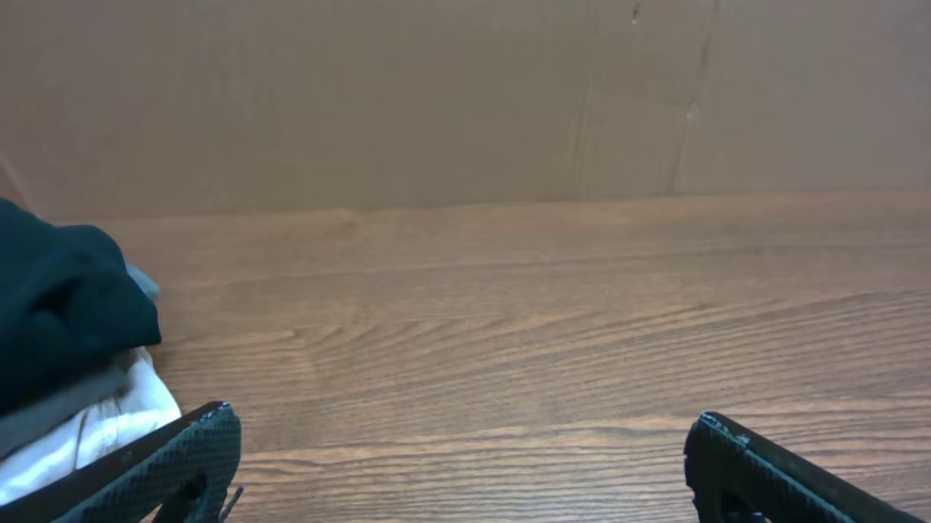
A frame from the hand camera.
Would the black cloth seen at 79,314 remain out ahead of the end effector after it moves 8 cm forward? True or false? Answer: True
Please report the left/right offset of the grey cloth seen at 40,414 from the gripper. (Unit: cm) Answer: left by 21.8
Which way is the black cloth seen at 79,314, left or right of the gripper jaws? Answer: left
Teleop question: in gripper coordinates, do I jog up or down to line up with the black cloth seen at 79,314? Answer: down
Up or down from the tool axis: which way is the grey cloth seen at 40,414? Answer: down
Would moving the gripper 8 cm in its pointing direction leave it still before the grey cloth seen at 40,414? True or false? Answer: True
